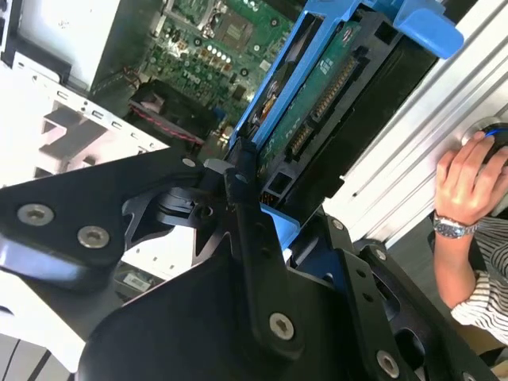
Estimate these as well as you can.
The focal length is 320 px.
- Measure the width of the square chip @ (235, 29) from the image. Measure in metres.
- about 0.043 metres
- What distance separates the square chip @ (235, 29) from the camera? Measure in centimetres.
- about 41.6 centimetres
